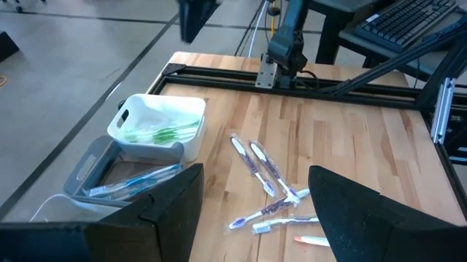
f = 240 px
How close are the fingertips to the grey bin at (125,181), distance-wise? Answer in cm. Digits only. 44.2
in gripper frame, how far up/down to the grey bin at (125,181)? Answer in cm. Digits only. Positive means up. -19.9
